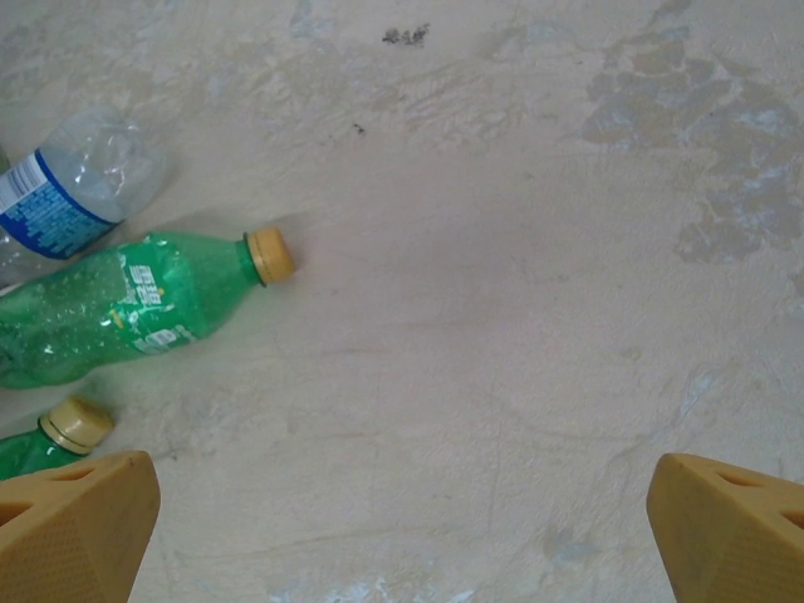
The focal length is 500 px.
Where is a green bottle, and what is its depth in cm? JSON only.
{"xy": [143, 298], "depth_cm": 24.3}
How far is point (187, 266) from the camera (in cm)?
25.4
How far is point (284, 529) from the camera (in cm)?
24.7
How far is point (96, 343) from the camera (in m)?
0.245
